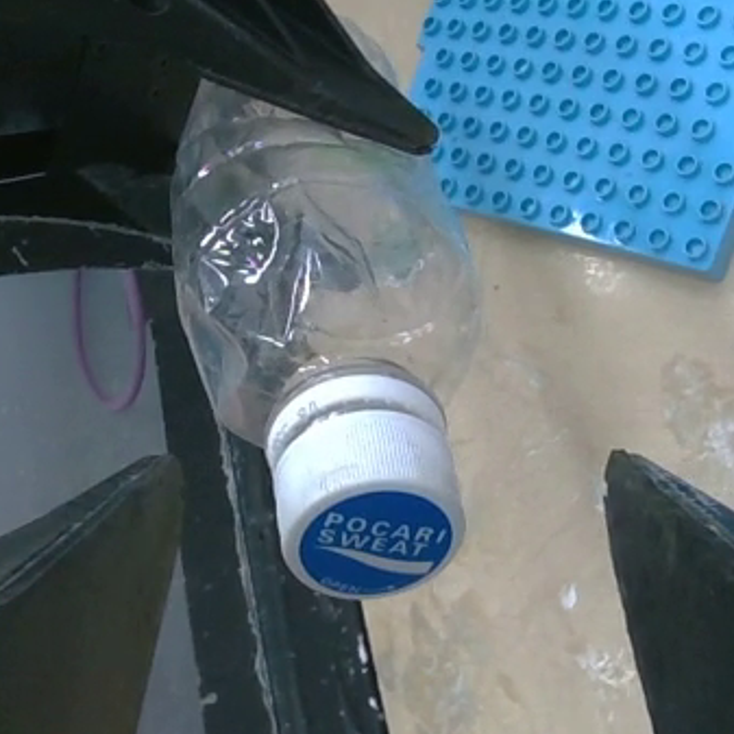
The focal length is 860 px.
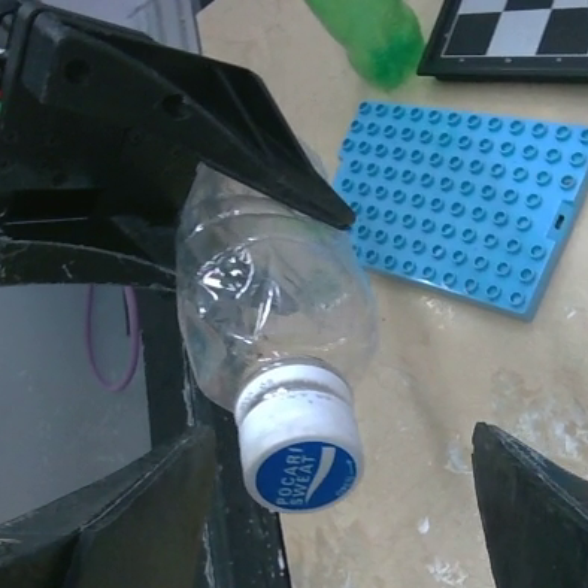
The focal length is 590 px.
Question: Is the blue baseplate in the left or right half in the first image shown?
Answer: right

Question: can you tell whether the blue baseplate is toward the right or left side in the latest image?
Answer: right

